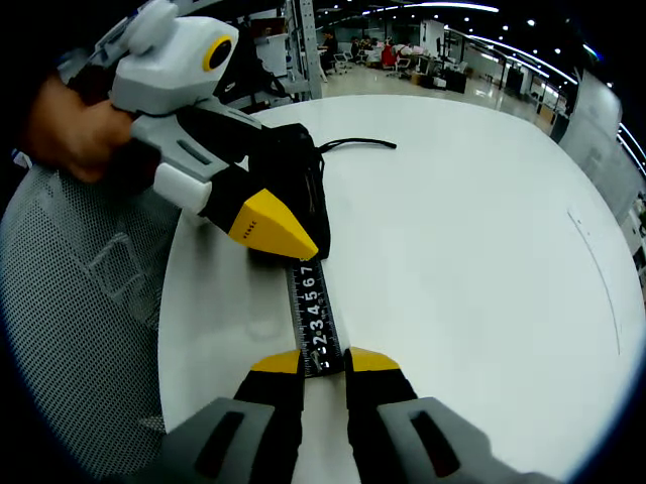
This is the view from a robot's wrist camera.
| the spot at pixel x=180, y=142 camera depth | 89 millimetres |
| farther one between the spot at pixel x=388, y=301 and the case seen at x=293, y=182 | the spot at pixel x=388, y=301 |
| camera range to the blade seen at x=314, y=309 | 133 millimetres |
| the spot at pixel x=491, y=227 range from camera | 174 millimetres |
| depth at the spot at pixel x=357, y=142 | 267 millimetres |
